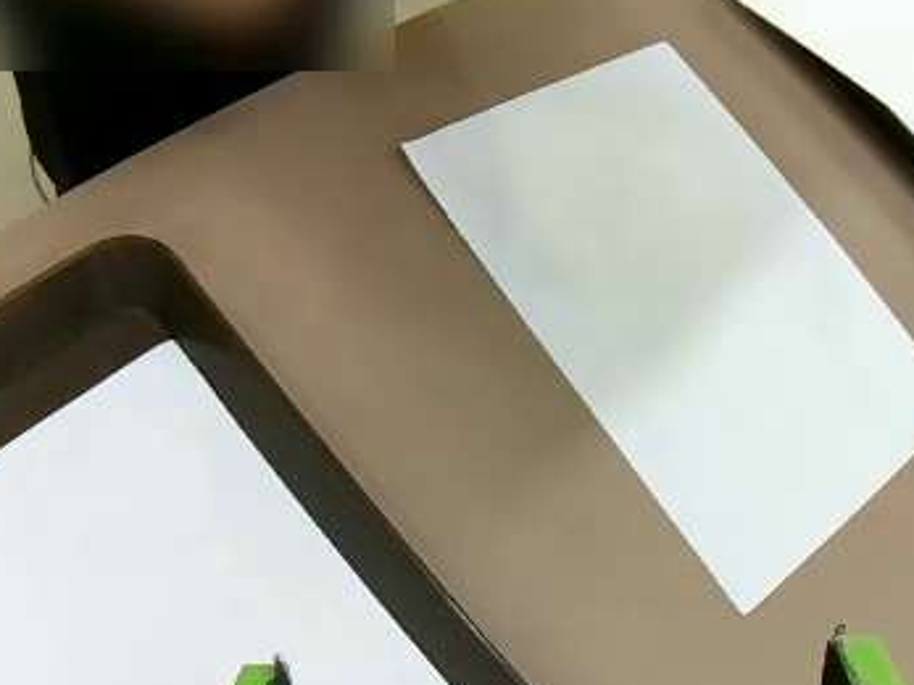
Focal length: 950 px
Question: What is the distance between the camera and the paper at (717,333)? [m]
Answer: The camera is 0.501m from the paper at (717,333).

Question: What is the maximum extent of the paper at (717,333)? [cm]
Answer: It measures roughly 29.5cm.

